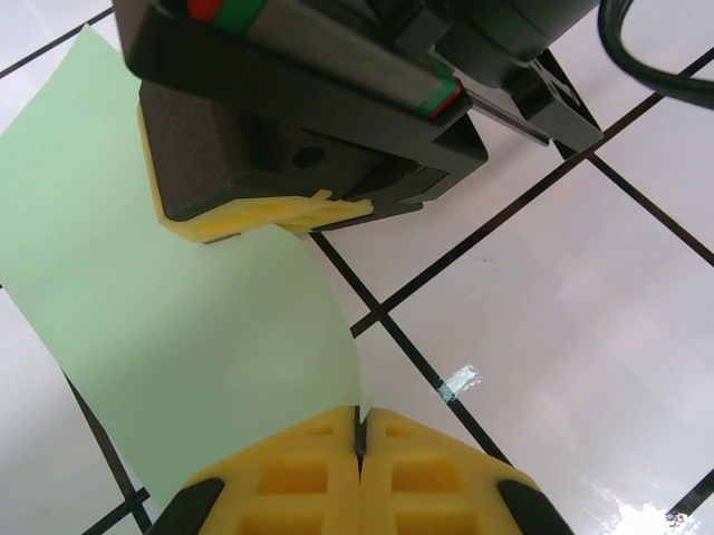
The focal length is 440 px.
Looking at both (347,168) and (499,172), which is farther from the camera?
(499,172)

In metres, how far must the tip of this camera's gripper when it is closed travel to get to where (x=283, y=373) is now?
0.059

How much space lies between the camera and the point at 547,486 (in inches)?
5.16

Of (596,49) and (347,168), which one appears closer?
(347,168)

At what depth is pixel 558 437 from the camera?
13.5 centimetres

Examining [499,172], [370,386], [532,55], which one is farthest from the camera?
[499,172]

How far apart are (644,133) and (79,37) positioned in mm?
253

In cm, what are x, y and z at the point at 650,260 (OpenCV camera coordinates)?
(10.2, -0.3, 15.1)

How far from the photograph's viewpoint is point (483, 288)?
0.501 feet

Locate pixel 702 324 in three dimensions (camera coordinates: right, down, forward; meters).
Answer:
(0.113, 0.018, 0.142)

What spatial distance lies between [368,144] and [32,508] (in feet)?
0.529

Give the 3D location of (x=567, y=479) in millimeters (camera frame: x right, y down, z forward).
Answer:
(64, 63, 131)

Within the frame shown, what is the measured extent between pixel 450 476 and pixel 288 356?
8.8 centimetres

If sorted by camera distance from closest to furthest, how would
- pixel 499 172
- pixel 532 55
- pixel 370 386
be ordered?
pixel 532 55 < pixel 370 386 < pixel 499 172

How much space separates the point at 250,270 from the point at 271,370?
0.037m

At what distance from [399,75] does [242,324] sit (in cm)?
11.3

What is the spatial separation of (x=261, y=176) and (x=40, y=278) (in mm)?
140

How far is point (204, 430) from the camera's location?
143 mm

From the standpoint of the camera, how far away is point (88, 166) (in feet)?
0.605

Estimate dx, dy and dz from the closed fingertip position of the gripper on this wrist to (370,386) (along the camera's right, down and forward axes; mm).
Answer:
(4, 4, 52)

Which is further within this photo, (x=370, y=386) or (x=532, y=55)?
(x=370, y=386)

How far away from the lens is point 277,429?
0.468ft

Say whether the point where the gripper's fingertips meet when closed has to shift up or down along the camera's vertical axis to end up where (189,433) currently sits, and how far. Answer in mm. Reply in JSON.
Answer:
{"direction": "down", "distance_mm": 19}

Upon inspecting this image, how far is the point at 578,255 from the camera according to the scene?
0.504 feet

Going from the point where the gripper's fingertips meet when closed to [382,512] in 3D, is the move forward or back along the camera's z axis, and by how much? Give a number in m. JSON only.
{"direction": "back", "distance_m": 0.036}

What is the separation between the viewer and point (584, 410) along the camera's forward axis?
13.7 centimetres

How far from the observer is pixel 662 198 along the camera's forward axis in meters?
0.158
